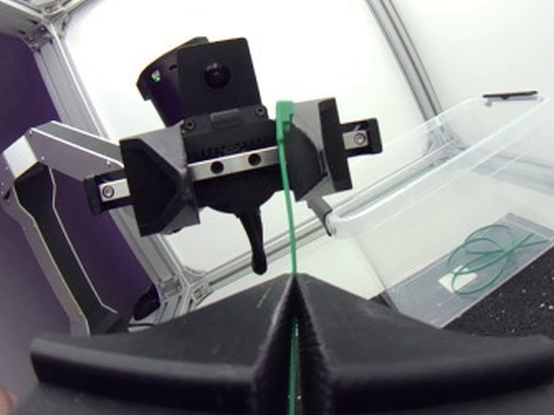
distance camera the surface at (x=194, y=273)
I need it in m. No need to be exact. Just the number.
0.87
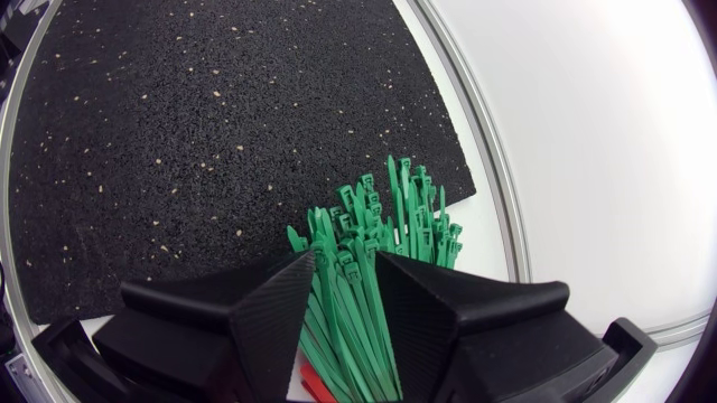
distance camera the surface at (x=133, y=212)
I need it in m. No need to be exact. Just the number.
0.15
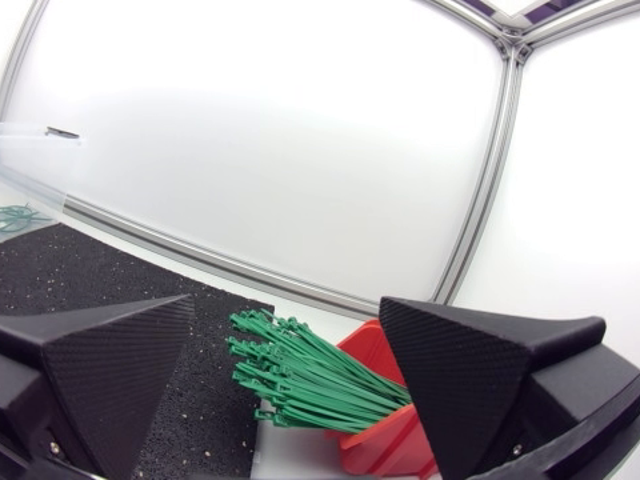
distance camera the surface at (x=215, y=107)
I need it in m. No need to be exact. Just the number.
0.56
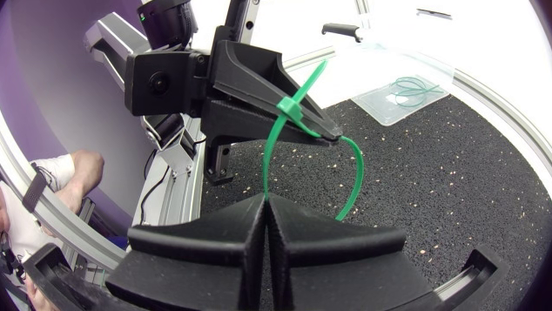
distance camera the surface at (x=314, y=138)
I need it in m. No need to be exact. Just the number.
0.09
